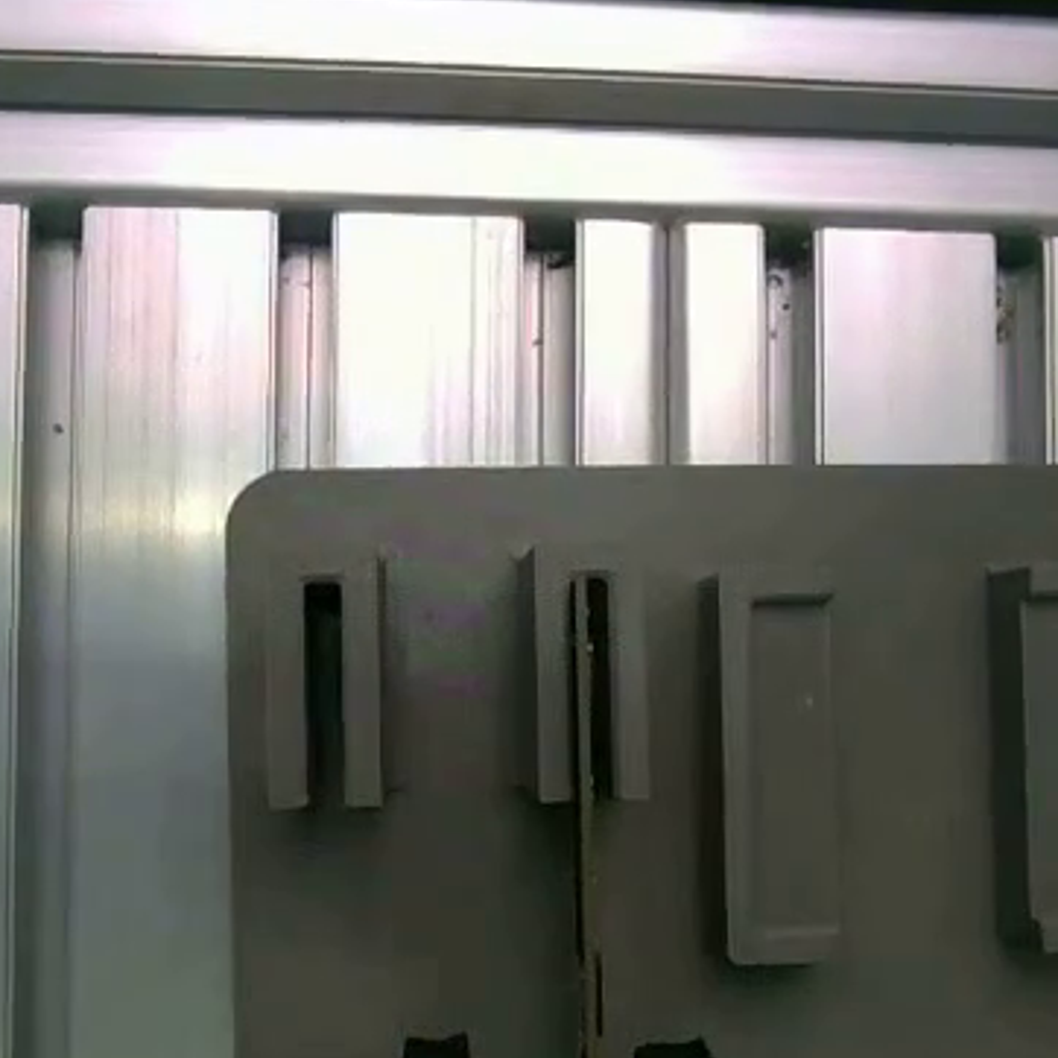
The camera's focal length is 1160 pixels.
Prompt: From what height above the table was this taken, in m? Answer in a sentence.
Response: The camera is at 0.186 meters.

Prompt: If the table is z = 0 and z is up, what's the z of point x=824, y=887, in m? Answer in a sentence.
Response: It's 0.017 meters up.

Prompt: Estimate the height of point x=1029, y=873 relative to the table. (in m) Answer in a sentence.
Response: It's 0.017 meters up.

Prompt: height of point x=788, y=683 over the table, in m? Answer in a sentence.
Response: Its height is 0.017 meters.

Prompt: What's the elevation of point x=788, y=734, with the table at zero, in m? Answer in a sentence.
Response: Its height is 0.017 meters.

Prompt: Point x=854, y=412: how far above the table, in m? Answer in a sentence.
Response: It's 0.000 meters up.

